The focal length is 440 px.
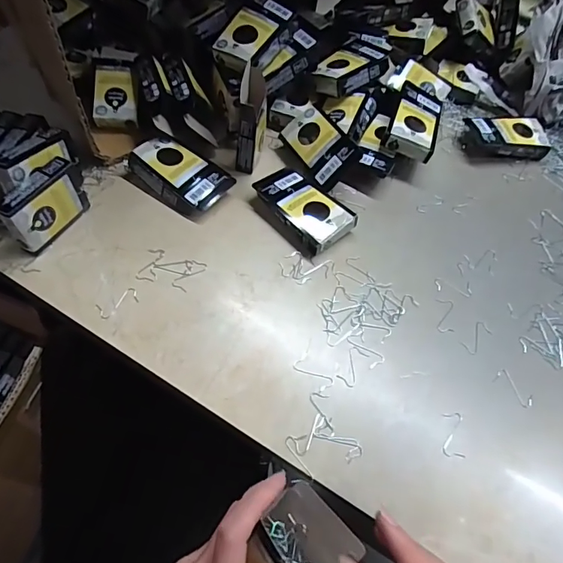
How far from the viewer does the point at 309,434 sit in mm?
340

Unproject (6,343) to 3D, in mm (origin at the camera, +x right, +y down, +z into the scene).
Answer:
(-285, 64, 457)

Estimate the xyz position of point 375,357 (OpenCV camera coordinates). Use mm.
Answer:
(81, 65, 379)

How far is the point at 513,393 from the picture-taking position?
0.375 m

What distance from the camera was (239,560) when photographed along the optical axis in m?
0.247

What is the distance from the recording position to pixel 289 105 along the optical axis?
50.6 cm

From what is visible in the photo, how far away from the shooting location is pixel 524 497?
0.332 meters

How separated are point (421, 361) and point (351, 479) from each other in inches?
4.66

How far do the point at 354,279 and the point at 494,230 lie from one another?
17.3 centimetres

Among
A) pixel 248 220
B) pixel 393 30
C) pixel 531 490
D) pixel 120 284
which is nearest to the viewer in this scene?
pixel 531 490

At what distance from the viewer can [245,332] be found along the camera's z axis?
0.382m

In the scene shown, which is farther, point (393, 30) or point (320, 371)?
point (393, 30)

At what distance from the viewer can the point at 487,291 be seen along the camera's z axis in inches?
16.85

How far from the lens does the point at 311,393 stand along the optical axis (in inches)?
14.08

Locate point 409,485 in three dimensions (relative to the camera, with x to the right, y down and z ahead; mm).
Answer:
(95, 151, 327)

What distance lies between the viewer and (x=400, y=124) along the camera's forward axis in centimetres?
47.2

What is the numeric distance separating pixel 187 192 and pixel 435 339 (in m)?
0.272

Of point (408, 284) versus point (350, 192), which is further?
point (350, 192)

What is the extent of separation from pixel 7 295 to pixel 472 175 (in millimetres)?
516

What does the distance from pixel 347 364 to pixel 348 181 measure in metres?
0.213

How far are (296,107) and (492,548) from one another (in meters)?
0.451

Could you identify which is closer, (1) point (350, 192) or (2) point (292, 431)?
(2) point (292, 431)

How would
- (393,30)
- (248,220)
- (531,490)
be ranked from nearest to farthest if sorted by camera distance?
(531,490) → (248,220) → (393,30)
